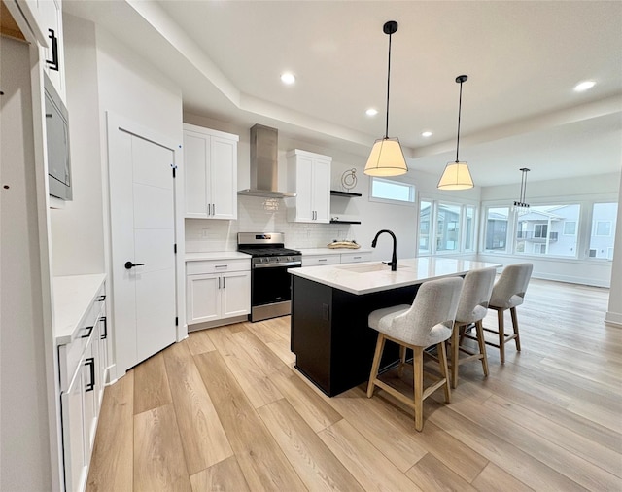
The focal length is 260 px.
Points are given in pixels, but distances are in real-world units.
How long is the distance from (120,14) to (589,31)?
11.9 feet

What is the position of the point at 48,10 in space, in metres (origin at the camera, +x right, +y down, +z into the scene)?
(-1.25, -1.12, 1.26)

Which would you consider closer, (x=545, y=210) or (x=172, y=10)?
(x=172, y=10)

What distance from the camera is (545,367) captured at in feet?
8.34

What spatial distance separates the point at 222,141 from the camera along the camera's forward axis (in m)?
3.42

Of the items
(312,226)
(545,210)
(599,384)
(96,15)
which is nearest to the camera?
(96,15)

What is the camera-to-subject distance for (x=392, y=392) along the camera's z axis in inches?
72.4

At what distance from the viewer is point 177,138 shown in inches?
109

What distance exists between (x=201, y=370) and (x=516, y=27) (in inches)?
154

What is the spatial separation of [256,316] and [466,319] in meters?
2.49

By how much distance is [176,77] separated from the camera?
2.66 metres

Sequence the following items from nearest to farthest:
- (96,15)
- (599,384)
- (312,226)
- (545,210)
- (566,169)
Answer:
1. (96,15)
2. (599,384)
3. (312,226)
4. (566,169)
5. (545,210)

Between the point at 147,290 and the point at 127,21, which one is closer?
the point at 127,21

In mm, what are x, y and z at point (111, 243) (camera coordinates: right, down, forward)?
(-1609, -20, 2133)

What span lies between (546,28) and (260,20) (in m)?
2.31

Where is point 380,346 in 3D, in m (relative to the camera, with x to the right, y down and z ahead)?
(0.52, 0.75, 1.97)

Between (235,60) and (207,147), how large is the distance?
1.04 metres

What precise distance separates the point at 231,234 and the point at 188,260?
1.00m

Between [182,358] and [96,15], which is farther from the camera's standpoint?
[182,358]

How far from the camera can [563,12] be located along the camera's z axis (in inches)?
77.6

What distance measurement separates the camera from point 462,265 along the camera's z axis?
2.79 metres

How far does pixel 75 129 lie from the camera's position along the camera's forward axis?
1991 mm

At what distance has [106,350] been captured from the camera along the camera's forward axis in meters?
2.09
